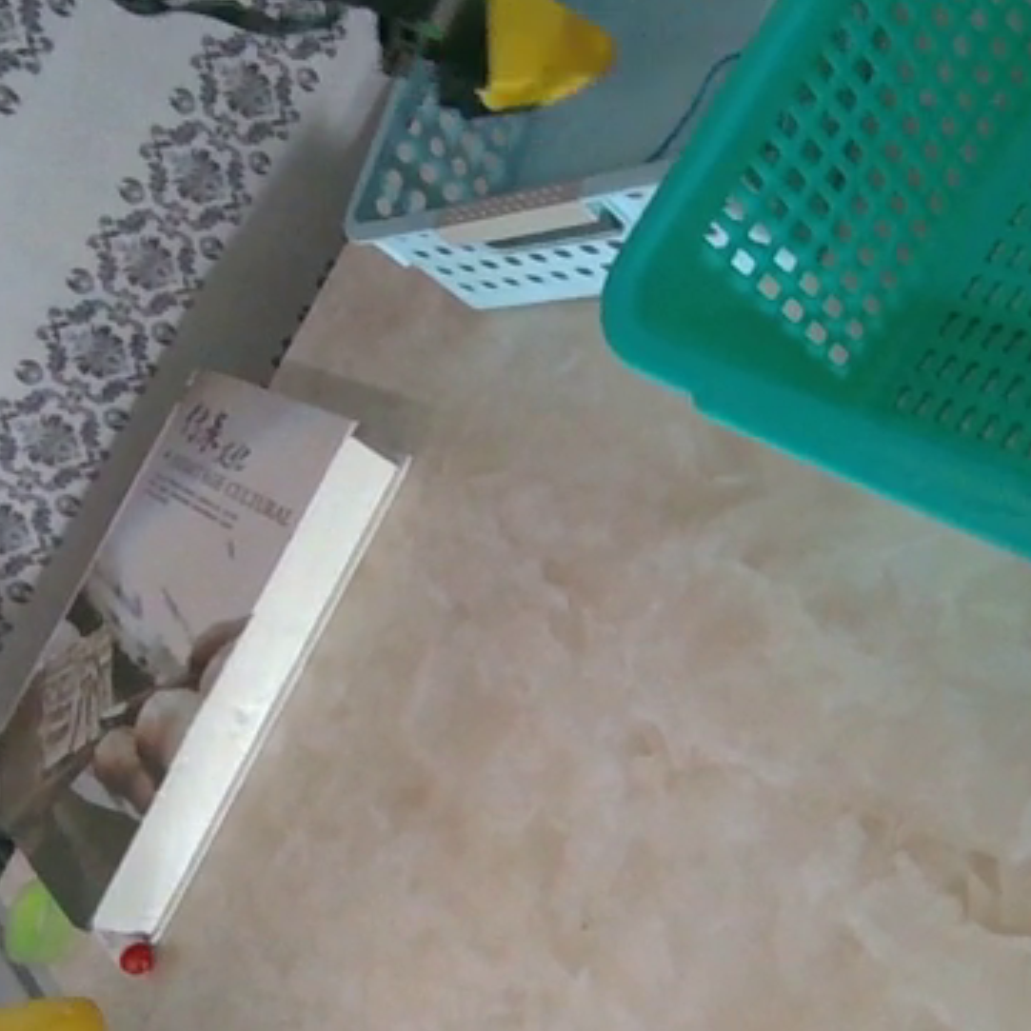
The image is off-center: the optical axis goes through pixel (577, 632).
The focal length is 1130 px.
[request] Estimate where the book is relative to the camera in 3D, returning x, y, z in millimetres with axes x right, y down, z forward.
[reply] (-161, -59, 552)
